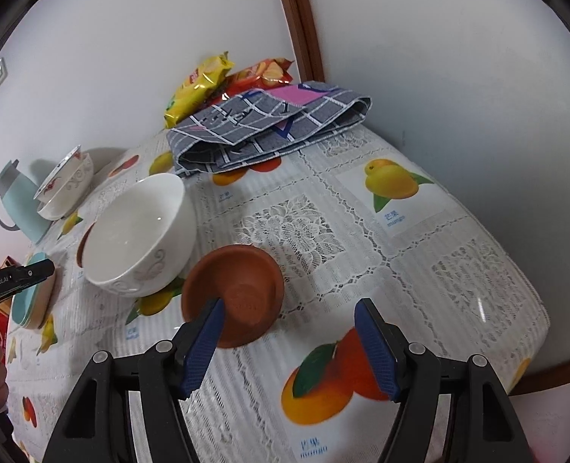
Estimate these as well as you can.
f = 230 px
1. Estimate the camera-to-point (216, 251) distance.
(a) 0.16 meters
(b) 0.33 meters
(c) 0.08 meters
(a) 0.16 meters
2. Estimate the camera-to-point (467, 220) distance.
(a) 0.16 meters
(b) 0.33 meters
(a) 0.16 meters
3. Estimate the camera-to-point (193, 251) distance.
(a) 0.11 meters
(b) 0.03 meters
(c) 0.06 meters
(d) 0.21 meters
(d) 0.21 meters
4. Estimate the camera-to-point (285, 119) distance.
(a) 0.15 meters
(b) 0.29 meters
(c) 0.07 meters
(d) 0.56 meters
(b) 0.29 meters
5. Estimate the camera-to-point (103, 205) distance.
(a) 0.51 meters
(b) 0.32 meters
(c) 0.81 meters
(b) 0.32 meters
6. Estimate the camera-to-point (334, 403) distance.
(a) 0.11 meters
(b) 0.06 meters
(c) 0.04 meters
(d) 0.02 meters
(a) 0.11 meters
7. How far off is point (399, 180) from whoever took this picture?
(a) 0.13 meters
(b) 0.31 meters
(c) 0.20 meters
(c) 0.20 meters
